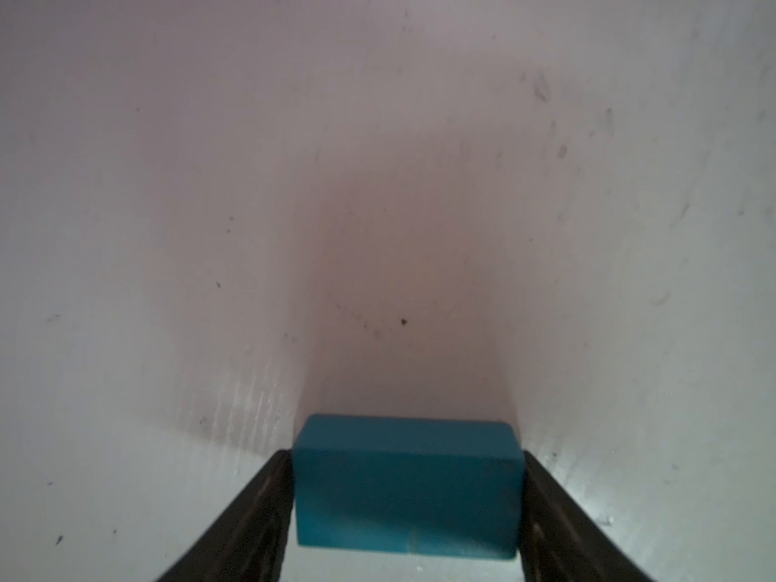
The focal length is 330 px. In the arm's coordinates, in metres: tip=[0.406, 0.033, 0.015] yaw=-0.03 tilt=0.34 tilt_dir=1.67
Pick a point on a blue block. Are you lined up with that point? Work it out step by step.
Blue block: at (407, 504)
Where the gripper would land: (399, 470)
Error right in the image: about 0.003 m
Error up in the image: about 0.001 m
Image right, in the arm's axes = (cos(yaw), sin(yaw)) = (cos(-0.03), sin(-0.03)) = (1.000, -0.030)
Image up, in the arm's axes = (-sin(yaw), cos(yaw)) = (0.030, 1.000)
Move = error right * image right + error up * image up = 0.003 * (1.000, -0.030) + 0.001 * (0.030, 1.000) = (0.003, 0.001) m
Target = tip + move = (0.406, 0.033) + (0.003, 0.001) = (0.409, 0.034) m
Length of the move = sqrt(0.003^2 + 0.001^2) = 0.003 m
Lined up (within 0.02 m)? 0.003 < 0.02, so yes
